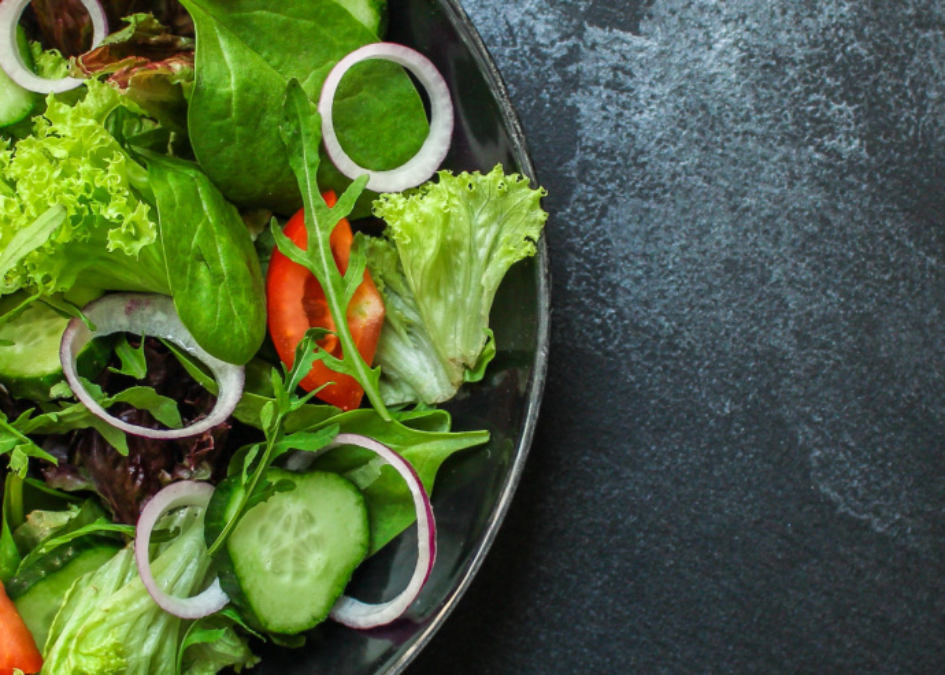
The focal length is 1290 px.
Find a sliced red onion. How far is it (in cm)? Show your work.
Location: (423, 545)
Endpoints: (385, 625), (400, 456)
Apparent span = sqrt((400 - 385)^2 + (625 - 456)^2) = 170 px
Real span: about 4.4 cm
Depth = focal length * real span / apparent span = 1290 * 4.4 / 170 = 33.4 cm
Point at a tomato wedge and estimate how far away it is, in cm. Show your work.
Location: (312, 310)
Endpoints: (299, 211), (343, 408)
Apparent span = sqrt((343 - 299)^2 + (408 - 211)^2) = 202 px
Real span: about 5.2 cm
Depth = focal length * real span / apparent span = 1290 * 5.2 / 202 = 33.2 cm
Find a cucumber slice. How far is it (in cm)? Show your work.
Location: (299, 549)
Endpoints: (260, 626), (337, 475)
Apparent span = sqrt((337 - 260)^2 + (626 - 475)^2) = 169 px
Real span: about 4.3 cm
Depth = focal length * real span / apparent span = 1290 * 4.3 / 169 = 32.8 cm
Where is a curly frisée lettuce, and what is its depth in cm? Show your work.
Location: (447, 275)
Endpoints: (403, 401), (499, 166)
Apparent span = sqrt((499 - 403)^2 + (401 - 166)^2) = 254 px
Real span: about 6.5 cm
Depth = focal length * real span / apparent span = 1290 * 6.5 / 254 = 33.0 cm
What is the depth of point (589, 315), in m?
0.37
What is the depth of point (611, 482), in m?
0.38
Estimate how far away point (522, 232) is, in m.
0.33
